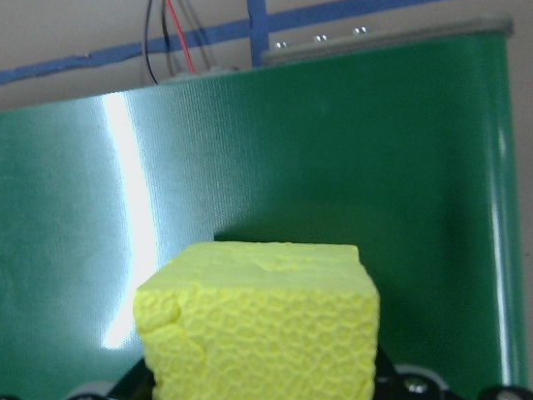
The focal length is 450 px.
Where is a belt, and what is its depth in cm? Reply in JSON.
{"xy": [29, 238], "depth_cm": 20.5}
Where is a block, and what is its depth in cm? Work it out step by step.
Location: (261, 328)
Opposite edges: (135, 327), (378, 327)
Apparent size = 378 - 135 = 243 px
Physical size ≈ 6.3 cm
Depth = focal length · physical size / apparent size = 450 · 6.3 / 243 = 11.7 cm
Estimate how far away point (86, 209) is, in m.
0.197
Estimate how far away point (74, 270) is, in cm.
19.9
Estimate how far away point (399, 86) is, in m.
0.152
